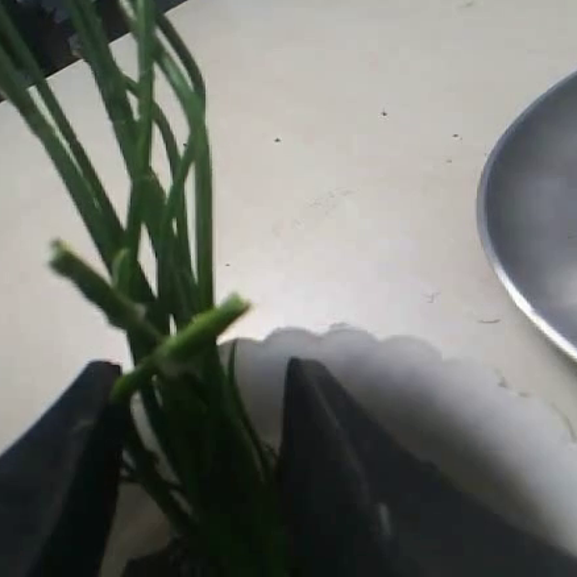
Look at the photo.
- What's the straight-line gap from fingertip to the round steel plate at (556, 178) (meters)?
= 0.221
